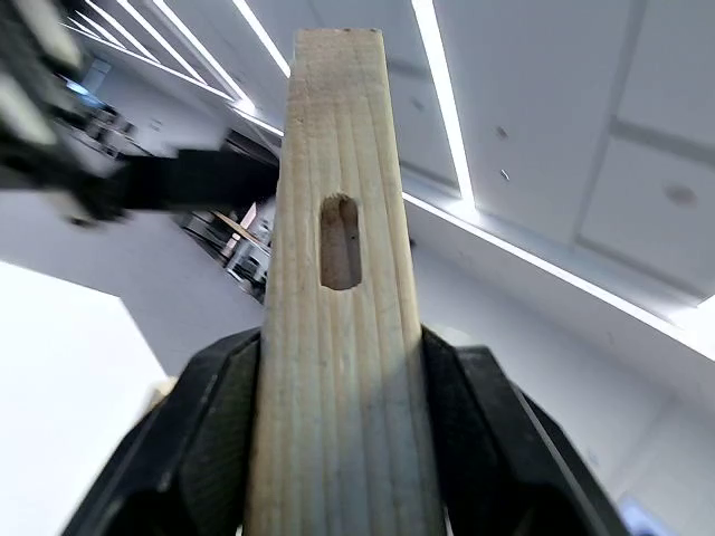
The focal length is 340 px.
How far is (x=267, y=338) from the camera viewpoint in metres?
0.08

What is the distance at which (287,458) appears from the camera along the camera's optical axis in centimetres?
7.1

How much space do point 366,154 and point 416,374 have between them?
0.07 m

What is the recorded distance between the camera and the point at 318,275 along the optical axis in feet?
0.29

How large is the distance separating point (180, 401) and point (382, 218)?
0.222 feet

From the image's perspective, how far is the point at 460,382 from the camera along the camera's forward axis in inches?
2.56

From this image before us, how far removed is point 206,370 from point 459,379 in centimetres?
5.0

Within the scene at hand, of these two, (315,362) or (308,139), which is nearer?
(315,362)

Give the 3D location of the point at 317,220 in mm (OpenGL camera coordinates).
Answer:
(-11, 21, -98)

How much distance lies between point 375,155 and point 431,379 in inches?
2.83

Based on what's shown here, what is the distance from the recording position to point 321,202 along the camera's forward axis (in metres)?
0.10

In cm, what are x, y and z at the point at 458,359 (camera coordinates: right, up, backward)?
(2.1, -1.3, -6.8)

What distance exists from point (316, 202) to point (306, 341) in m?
0.04

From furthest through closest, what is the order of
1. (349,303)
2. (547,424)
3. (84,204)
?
1. (84,204)
2. (349,303)
3. (547,424)

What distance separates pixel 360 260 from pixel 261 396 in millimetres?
42

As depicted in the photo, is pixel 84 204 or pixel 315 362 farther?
pixel 84 204

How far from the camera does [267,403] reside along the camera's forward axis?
76mm

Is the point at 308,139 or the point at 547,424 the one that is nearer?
the point at 547,424

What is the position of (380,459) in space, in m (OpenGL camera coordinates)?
(0.005, -0.034, -0.070)

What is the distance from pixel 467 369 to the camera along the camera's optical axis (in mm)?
66

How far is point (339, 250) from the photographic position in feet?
0.33

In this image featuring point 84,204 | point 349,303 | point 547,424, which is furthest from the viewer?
point 84,204

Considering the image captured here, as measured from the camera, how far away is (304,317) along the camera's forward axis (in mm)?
84
